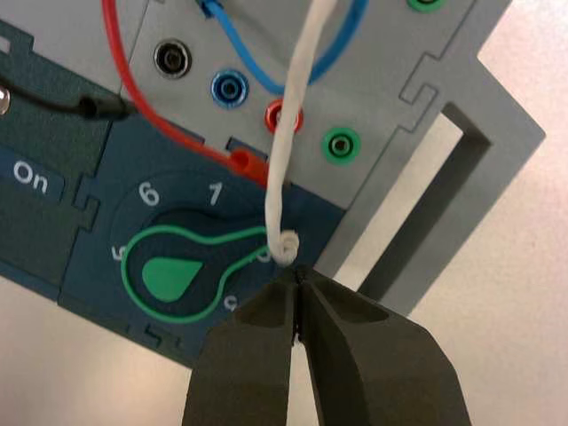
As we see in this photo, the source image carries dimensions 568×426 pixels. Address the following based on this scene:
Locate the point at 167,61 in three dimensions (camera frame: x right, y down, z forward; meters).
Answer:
(-0.042, -0.055, 0.135)

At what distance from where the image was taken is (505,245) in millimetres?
238

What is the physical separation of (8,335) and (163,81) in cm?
29.2

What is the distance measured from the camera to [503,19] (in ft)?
0.633

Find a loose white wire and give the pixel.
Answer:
[281, 177]

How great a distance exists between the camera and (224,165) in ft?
0.484

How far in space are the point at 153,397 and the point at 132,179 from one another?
0.778 ft

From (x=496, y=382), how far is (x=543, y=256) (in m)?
0.101

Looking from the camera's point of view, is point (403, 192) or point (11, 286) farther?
point (11, 286)

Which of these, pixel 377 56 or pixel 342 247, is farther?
pixel 342 247

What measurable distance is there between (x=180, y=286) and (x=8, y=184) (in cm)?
9.2

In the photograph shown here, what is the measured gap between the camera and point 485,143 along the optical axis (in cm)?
13.9

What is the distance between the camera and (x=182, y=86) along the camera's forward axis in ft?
0.454

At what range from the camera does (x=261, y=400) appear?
0.226 feet

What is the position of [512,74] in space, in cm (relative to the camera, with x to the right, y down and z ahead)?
(12.1, -7.3, 20.4)

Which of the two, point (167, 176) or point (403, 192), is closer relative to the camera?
point (167, 176)

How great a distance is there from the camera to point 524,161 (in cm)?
13.7

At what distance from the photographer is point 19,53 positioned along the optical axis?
14.0 centimetres
